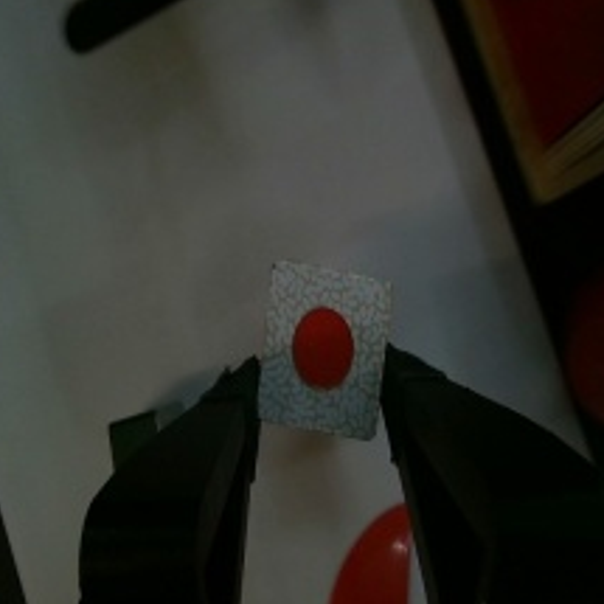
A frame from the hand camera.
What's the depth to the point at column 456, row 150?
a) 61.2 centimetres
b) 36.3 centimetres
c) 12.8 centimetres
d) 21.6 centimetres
d) 21.6 centimetres
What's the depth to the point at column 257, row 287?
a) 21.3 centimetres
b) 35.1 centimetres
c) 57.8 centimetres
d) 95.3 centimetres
a) 21.3 centimetres
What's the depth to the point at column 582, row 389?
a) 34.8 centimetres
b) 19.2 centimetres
b) 19.2 centimetres
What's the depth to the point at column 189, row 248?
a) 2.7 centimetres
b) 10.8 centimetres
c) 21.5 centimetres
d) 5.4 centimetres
c) 21.5 centimetres
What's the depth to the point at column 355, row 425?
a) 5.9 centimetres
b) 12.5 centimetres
b) 12.5 centimetres
